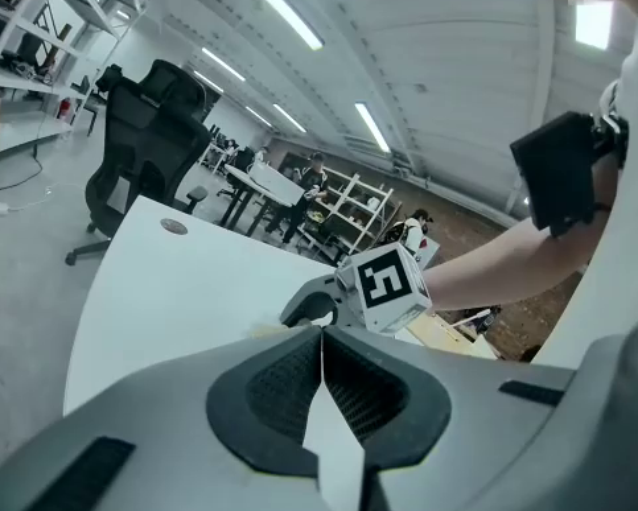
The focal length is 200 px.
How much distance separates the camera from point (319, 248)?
4214 mm

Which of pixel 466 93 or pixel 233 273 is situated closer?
pixel 233 273

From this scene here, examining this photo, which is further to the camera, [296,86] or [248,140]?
[248,140]

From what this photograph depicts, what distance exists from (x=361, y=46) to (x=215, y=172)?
183.69 inches

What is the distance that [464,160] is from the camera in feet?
8.409

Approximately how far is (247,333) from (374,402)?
0.749 ft

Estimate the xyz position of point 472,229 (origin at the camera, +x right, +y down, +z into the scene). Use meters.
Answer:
(2.882, -0.429, 3.211)

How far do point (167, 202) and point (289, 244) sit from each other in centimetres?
286.6

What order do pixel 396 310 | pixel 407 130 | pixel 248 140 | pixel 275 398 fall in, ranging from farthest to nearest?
pixel 248 140 > pixel 407 130 > pixel 396 310 > pixel 275 398

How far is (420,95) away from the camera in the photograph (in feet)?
6.359

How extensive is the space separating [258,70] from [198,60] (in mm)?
2160

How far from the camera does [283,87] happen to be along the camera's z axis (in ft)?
11.599

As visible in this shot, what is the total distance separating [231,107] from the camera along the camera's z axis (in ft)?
14.776

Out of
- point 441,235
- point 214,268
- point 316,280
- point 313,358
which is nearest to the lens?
point 313,358

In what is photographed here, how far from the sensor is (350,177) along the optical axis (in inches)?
174.55

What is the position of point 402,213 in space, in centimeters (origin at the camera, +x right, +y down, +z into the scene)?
(175.1, -86.3, 395.2)

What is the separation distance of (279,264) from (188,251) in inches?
9.96

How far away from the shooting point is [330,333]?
0.102 m

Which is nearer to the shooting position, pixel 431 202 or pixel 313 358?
pixel 313 358

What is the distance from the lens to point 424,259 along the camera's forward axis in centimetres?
317.2

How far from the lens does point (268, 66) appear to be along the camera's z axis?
116.34 inches

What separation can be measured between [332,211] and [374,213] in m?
0.980

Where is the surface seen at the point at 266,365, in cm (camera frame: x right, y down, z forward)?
(-1.8, 3.9, 6.5)
